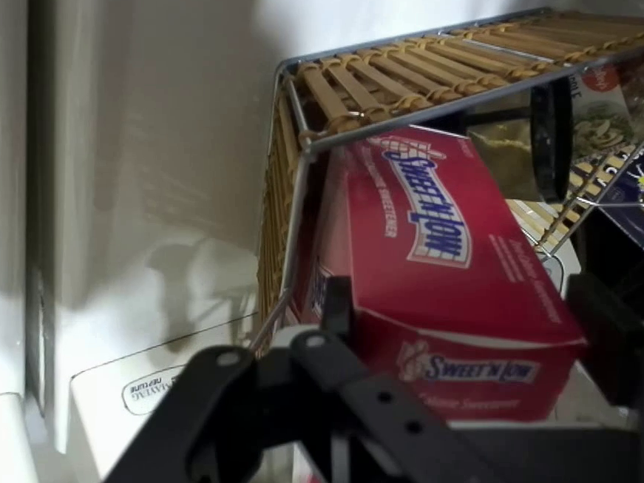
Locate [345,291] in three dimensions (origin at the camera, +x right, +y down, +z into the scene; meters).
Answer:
(0.007, 0.014, 0.148)

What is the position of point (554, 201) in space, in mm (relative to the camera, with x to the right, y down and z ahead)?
(133, -23, 303)

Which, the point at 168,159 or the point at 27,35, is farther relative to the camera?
the point at 168,159

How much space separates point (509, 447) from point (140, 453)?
60 mm

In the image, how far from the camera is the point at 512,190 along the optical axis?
0.298m

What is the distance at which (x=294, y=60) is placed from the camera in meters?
0.284

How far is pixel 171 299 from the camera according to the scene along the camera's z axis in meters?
0.382

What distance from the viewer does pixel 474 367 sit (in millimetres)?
142

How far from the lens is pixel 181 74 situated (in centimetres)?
25.6

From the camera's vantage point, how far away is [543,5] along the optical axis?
14.69 inches

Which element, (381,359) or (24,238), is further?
(24,238)

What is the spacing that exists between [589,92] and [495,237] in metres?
0.211

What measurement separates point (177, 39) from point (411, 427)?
8.26 inches

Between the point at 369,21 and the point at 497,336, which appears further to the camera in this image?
the point at 369,21

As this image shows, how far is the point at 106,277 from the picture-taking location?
331mm

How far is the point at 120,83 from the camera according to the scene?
242mm

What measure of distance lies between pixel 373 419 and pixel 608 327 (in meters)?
0.077

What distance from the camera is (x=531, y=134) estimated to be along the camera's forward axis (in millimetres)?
274

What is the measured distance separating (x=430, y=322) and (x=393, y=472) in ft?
0.205

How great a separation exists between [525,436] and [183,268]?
0.989 feet

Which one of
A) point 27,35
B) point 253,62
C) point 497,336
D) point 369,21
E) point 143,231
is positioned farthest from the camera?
point 143,231

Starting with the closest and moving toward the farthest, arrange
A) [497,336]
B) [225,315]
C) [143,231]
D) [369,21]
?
1. [497,336]
2. [369,21]
3. [143,231]
4. [225,315]

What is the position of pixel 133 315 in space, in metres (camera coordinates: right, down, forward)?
(-0.125, 0.049, 0.372)
